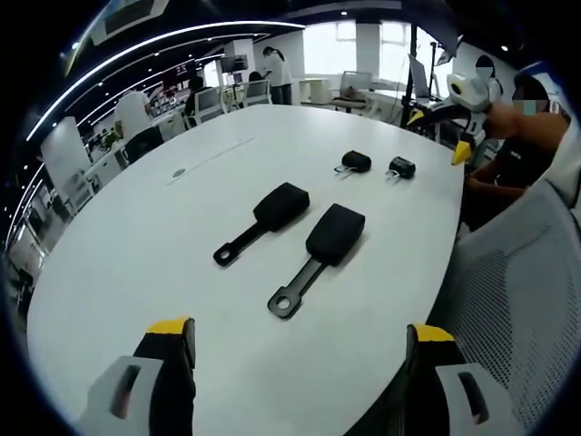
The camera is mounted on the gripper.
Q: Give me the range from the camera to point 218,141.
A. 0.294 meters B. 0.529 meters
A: B
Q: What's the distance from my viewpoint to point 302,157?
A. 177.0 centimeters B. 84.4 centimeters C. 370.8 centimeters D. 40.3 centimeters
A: D
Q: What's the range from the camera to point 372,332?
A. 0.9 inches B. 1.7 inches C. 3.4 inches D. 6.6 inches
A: D
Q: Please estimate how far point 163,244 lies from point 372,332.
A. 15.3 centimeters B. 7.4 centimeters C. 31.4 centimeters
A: C
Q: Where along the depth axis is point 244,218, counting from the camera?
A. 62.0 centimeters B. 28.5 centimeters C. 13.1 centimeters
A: B
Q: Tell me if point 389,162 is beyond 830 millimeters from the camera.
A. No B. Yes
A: A
